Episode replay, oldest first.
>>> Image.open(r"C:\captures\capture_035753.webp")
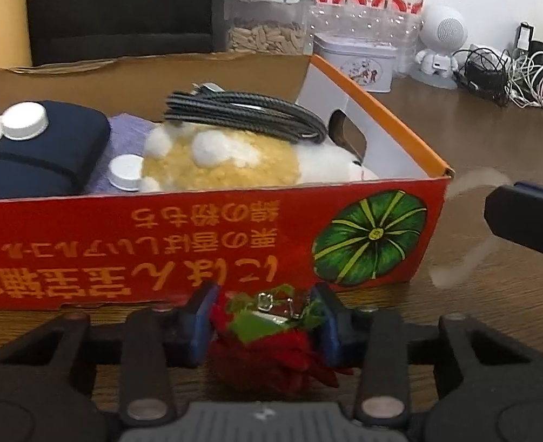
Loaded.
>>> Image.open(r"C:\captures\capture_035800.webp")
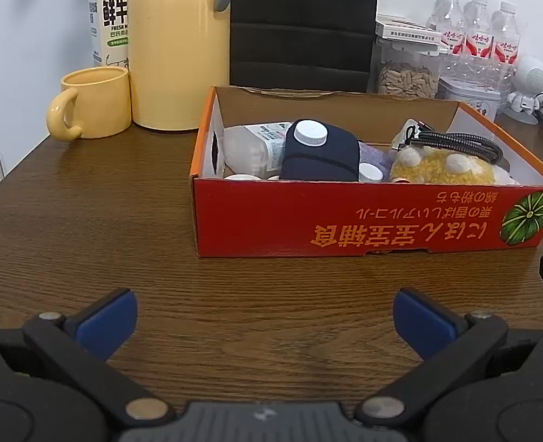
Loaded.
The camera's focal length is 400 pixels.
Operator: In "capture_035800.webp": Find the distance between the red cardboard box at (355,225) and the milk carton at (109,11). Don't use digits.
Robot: Eighteen inches
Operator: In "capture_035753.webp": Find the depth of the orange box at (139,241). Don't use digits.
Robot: Six inches
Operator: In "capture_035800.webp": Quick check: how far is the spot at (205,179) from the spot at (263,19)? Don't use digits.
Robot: Sixteen inches
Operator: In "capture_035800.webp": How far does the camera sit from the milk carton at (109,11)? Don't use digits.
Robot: Nineteen inches
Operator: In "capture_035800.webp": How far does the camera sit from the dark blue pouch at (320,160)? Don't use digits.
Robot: Fourteen inches
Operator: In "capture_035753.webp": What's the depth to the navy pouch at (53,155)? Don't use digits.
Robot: Eight inches
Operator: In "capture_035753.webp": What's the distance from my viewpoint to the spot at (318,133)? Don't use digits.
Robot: Eight inches
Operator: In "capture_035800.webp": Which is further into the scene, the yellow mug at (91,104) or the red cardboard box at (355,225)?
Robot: The yellow mug
